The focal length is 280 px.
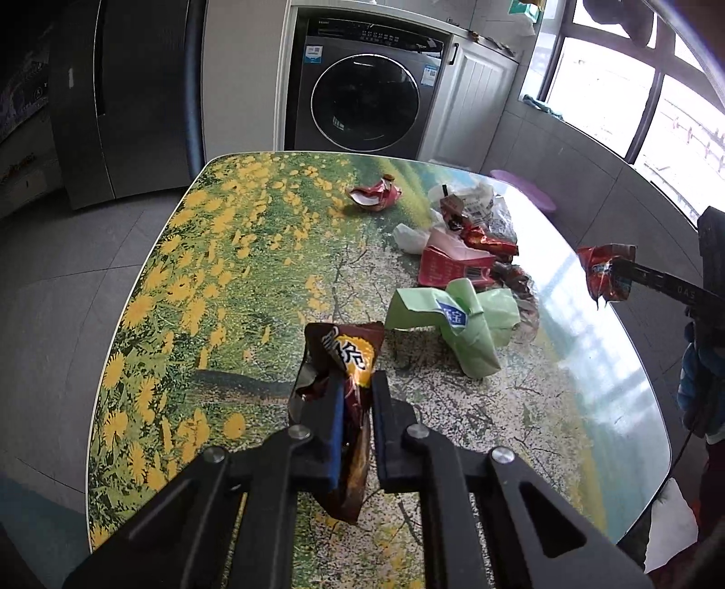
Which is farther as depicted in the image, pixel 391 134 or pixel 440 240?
pixel 391 134

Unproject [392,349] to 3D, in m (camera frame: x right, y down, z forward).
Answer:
(0.023, 0.031, 0.194)

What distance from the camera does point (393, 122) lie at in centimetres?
106.4

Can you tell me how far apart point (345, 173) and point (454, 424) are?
0.34 metres

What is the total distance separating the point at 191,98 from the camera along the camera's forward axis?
735 mm

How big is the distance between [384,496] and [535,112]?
1.49 meters

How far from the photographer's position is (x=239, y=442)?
0.446 feet

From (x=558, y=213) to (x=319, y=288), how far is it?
45.85 inches

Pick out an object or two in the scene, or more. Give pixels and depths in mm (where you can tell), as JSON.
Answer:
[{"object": "table", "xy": [218, 281], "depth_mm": 209}, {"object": "brown snack bag", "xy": [347, 358], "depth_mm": 117}, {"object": "pink carton", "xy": [447, 265], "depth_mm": 230}, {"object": "green wrapper", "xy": [462, 317], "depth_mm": 179}, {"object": "dark fridge", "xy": [132, 91]}]

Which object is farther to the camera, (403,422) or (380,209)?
(380,209)

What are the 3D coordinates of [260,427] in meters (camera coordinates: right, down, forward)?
(-0.058, 0.071, 0.145)

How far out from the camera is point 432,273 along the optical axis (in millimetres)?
233

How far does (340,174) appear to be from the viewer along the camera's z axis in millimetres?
360

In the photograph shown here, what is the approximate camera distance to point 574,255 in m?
0.35

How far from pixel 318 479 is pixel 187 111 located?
1293 mm

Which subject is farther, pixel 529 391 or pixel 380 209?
pixel 380 209

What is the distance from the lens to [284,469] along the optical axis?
6.3 centimetres

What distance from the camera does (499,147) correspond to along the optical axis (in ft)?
3.87
